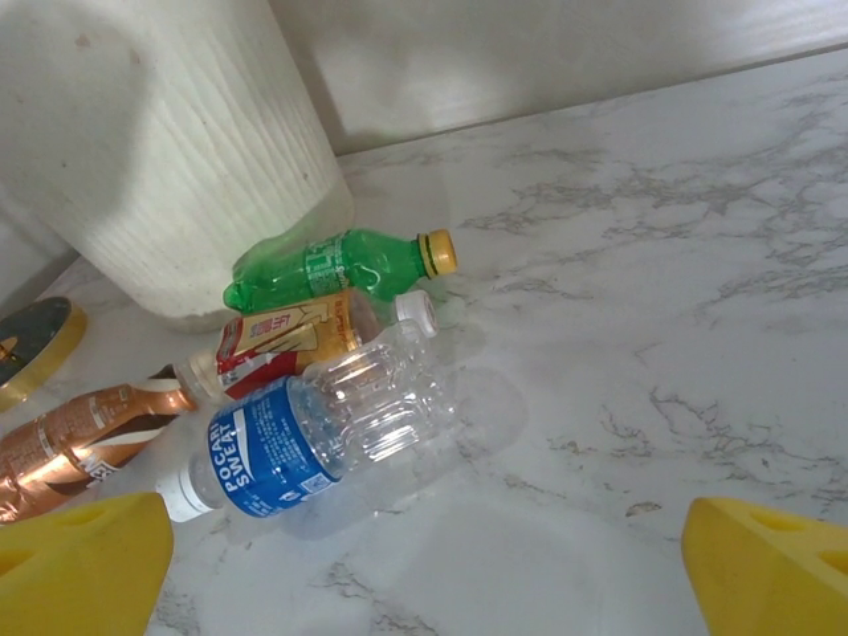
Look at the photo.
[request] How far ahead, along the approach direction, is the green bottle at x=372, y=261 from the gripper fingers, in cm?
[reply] 25.6 centimeters
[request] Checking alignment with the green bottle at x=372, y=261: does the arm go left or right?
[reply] left
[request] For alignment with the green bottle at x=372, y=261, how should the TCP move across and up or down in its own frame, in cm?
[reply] 3.6 centimeters left, 3.4 centimeters down
